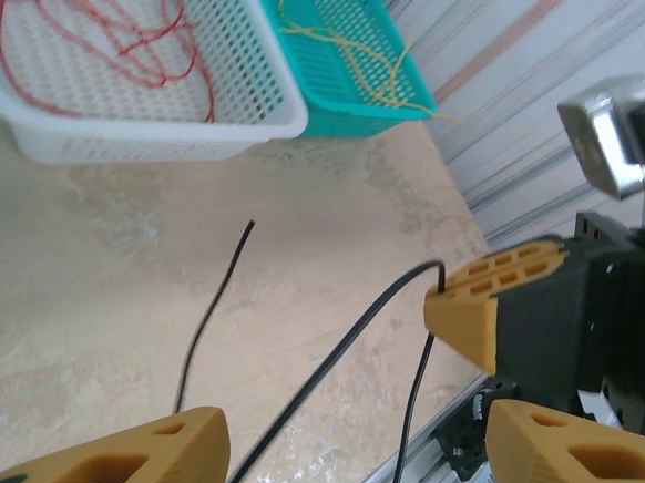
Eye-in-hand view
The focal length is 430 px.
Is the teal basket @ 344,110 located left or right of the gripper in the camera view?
left
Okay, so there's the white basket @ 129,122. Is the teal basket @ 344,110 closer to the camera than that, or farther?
farther
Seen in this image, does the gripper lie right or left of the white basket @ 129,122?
right
